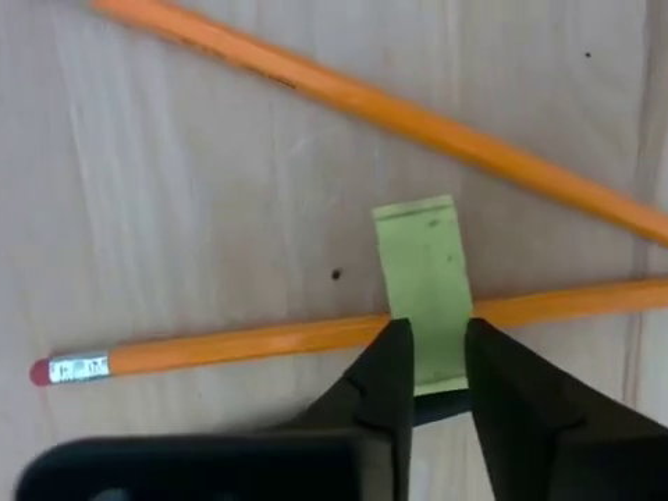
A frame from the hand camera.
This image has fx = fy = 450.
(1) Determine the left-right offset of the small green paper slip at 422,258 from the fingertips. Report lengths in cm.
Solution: left by 0.4
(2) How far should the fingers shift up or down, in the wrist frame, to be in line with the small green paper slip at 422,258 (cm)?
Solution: up by 1.9
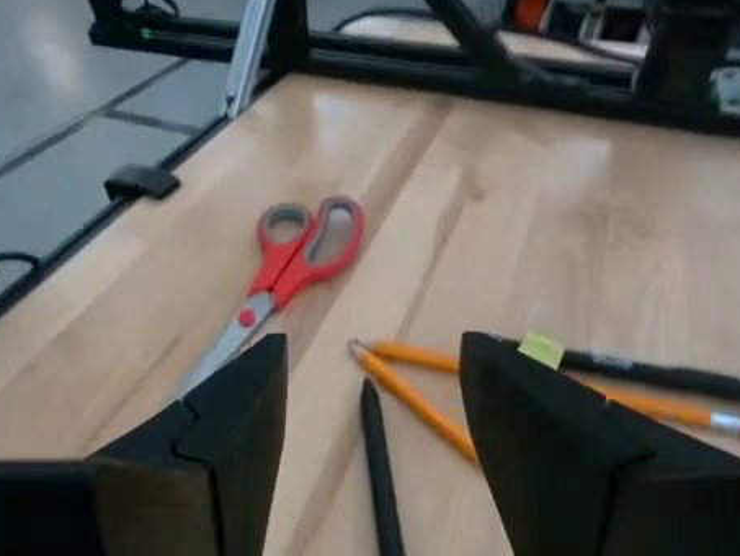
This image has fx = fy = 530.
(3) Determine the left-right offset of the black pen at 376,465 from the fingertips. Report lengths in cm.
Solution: right by 1.4
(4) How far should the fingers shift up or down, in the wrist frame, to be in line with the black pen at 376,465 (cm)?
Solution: down by 11.0
